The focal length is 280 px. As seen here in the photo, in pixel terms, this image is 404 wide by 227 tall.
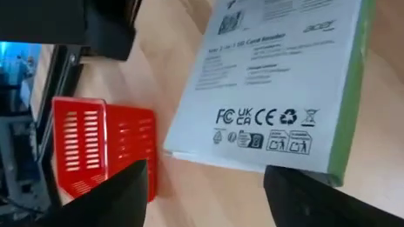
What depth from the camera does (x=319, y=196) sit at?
0.076 metres

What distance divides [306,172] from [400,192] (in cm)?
7.2

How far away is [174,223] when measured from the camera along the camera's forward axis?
0.267 metres

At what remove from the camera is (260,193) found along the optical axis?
0.195 metres

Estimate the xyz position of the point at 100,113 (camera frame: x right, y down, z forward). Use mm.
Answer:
(-130, 0, 354)

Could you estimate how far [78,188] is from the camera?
0.337m

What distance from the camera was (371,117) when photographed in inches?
5.74

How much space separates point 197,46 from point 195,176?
11.1 cm

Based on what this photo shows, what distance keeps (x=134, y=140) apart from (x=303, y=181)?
0.205m

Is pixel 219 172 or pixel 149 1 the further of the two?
pixel 149 1

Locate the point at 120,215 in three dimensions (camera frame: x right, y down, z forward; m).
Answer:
(-0.021, 0.026, 0.070)

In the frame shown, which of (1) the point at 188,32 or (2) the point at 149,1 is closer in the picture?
(1) the point at 188,32

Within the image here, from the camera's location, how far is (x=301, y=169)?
0.098 meters

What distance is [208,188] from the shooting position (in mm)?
232

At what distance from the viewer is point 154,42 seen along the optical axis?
11.19 inches

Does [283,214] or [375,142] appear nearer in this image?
[283,214]

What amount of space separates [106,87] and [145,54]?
103 millimetres
